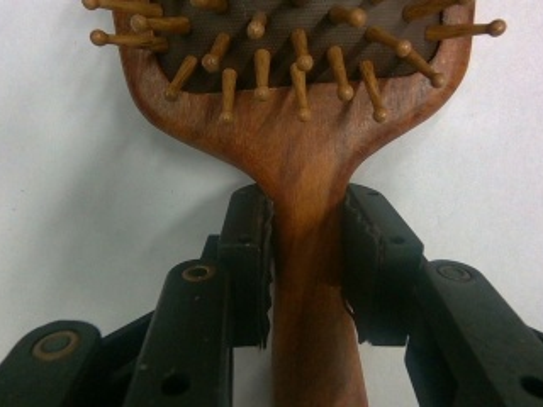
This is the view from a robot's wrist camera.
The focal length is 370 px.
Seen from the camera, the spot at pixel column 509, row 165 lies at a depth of 4.2 inches.
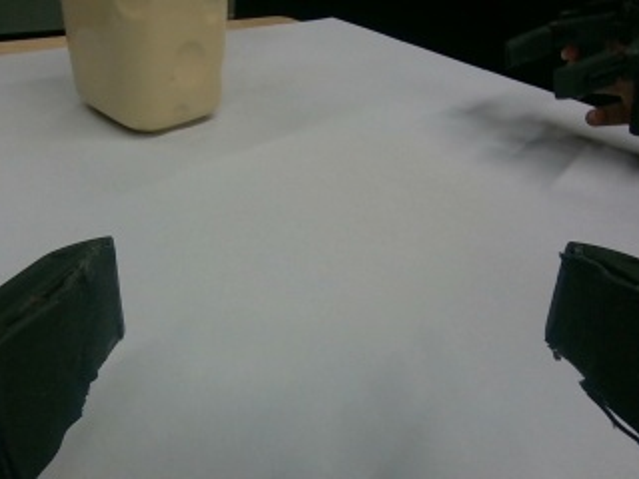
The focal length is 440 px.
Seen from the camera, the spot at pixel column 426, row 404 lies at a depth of 6.6 inches.
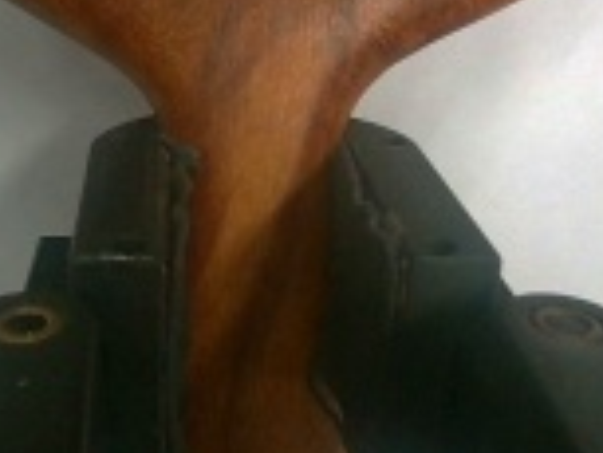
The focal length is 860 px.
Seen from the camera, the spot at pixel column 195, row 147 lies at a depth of 3.2 inches.
